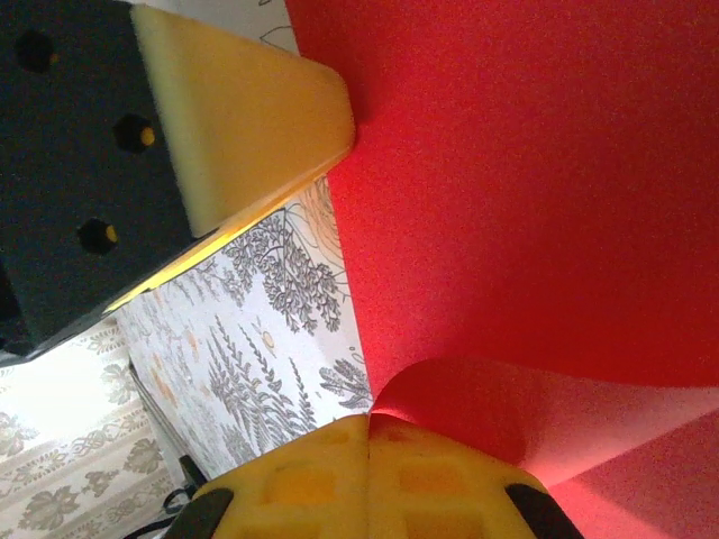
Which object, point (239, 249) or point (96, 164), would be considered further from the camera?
point (239, 249)

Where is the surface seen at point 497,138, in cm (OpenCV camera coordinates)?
(2.2, -2.1, 7.1)

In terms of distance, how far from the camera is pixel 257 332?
0.186m

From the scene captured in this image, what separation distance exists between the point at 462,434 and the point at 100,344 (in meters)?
0.659

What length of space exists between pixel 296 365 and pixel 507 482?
4.47 inches

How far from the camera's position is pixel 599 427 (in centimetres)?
7.5

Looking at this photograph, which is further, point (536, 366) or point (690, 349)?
point (536, 366)

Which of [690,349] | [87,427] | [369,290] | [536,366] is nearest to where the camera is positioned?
[690,349]

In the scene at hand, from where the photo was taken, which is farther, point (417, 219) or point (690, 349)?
point (417, 219)

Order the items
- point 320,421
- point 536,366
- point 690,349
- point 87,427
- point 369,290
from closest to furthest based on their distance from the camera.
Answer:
point 690,349
point 536,366
point 369,290
point 320,421
point 87,427

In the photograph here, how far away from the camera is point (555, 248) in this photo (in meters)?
0.070

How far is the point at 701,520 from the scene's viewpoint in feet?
0.223

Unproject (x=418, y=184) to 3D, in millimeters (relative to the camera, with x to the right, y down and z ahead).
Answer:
(11, -17, 88)

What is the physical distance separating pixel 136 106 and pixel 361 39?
44 millimetres

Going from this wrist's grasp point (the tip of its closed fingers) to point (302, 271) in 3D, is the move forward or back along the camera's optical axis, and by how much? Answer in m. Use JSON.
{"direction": "forward", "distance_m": 0.044}

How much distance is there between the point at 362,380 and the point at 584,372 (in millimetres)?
71

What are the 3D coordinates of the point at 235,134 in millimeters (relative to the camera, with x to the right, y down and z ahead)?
(-21, -22, 71)

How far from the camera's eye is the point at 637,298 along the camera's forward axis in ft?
0.209

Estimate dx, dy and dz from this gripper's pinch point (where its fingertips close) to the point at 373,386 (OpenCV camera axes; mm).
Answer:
(2, -2, 33)

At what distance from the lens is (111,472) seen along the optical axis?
0.669 metres

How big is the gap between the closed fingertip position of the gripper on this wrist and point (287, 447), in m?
0.023

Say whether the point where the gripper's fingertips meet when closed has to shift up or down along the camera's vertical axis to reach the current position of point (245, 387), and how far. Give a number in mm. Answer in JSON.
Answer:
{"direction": "down", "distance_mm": 26}

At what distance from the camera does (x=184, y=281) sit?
0.245 metres

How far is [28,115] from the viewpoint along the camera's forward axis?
0.065m

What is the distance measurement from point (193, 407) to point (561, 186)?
358 millimetres

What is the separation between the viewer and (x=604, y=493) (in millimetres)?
79

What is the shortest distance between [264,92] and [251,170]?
0.014 meters
